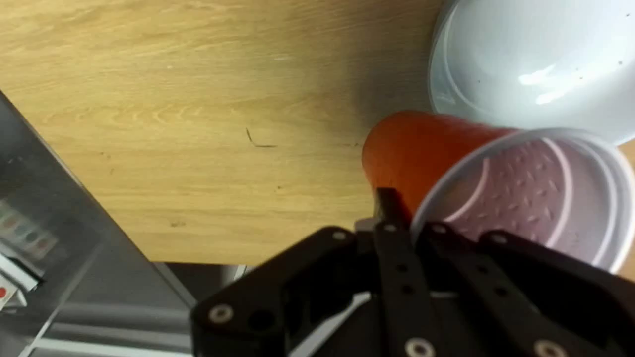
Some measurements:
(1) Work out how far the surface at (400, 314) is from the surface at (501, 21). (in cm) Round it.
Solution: 30 cm.
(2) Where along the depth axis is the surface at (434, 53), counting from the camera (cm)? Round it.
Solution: 31 cm.
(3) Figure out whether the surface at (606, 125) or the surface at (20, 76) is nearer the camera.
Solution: The surface at (606, 125).
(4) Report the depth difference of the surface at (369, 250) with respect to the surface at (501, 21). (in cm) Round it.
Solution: -18 cm.
